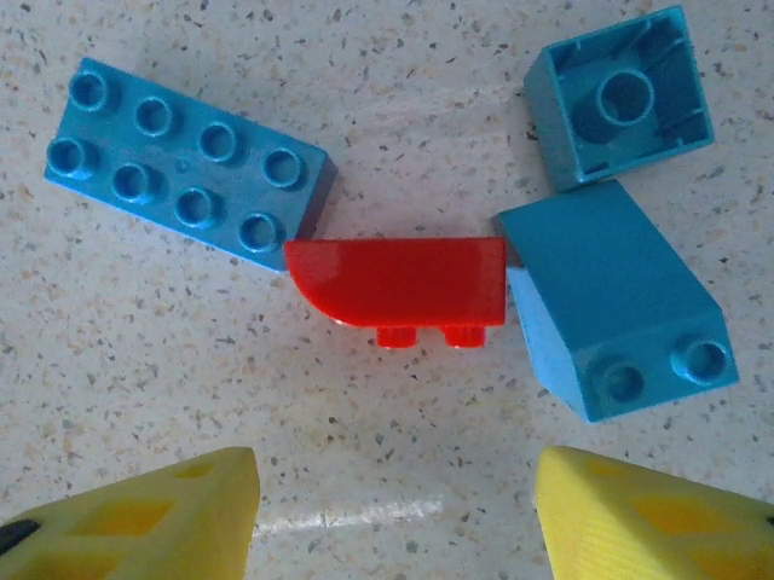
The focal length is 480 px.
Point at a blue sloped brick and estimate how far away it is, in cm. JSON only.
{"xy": [617, 308], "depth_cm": 9.4}
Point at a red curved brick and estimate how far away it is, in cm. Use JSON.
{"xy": [399, 280], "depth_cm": 10.1}
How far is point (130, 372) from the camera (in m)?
0.137
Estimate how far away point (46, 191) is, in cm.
13.4
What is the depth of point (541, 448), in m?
0.135
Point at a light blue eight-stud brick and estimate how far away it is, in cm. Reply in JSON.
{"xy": [182, 162], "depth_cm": 11.2}
